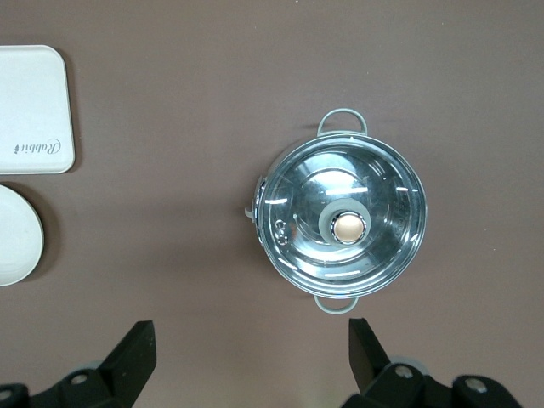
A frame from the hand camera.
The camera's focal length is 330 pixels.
Along the camera's viewing axis, point 154,164 is 597 millimetres out.
The depth of point 380,284 is 486 millimetres.
Point 5,211 and point 478,311 are 917 millimetres apart.
The distance from point 45,86 to point 265,126 is 397 millimetres.
Seen from the camera, point 5,211 lies at a depth of 613 millimetres.
Looking through the camera, point 140,148 is about 593 millimetres away.
From where the picture was taken, point 265,126 is about 581 millimetres away.
In camera coordinates, point 45,86 has a depth of 577 millimetres.
